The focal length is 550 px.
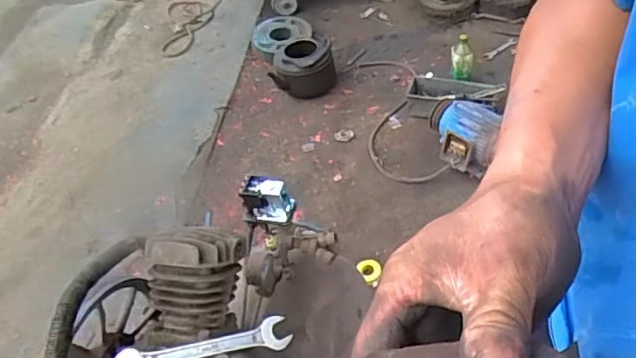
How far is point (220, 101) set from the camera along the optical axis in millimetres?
2286

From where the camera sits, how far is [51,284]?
182.4 cm

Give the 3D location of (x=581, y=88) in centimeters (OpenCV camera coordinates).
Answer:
(15.7, -5.3, 30.2)

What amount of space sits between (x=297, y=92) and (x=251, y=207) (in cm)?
114.0

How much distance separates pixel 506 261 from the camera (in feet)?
0.692

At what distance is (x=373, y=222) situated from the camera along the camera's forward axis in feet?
5.567

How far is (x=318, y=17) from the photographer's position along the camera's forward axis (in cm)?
255.1

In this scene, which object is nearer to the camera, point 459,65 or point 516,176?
point 516,176

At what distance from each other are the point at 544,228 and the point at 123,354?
689mm

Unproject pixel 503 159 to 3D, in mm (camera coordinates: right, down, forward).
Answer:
(96, -10, 269)

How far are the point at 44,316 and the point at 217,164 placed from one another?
0.672 metres

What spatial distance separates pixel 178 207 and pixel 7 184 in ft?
2.496

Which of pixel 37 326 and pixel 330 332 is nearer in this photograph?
pixel 330 332

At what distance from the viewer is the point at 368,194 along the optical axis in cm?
177.0

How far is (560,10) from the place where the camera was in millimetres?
348

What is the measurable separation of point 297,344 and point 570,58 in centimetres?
85.2

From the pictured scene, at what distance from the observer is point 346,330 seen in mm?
1100

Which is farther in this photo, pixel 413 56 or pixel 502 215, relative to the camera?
pixel 413 56

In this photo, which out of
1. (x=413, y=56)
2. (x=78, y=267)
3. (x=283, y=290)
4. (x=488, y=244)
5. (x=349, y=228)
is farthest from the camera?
(x=413, y=56)

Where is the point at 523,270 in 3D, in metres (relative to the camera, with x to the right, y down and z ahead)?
(0.082, 0.036, 0.209)

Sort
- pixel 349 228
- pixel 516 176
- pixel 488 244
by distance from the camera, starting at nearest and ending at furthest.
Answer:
pixel 488 244, pixel 516 176, pixel 349 228

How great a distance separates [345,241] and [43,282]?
911 mm

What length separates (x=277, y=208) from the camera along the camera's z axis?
1.050m
